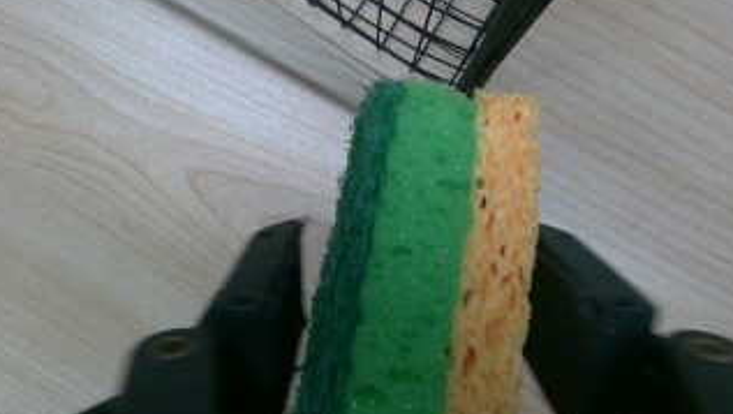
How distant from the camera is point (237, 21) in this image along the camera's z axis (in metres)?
0.171

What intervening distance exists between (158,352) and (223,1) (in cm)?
14.0

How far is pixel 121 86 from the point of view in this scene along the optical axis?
0.553 feet

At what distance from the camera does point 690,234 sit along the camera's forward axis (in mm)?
164

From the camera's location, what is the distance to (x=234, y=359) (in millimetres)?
73

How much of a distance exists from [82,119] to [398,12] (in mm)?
112

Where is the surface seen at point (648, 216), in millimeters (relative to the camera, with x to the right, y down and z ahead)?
(92, 3, 164)

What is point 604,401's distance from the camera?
70 mm

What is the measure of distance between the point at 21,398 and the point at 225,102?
11.6 cm

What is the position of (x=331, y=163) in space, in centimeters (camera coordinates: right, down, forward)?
(-1.1, -1.4, 16.6)

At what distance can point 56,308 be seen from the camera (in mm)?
161

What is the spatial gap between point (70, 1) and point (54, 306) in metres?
0.103

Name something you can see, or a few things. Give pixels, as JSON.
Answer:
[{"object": "sponge", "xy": [412, 167]}]

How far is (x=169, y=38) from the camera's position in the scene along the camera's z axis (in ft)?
0.560

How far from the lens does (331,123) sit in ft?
0.550
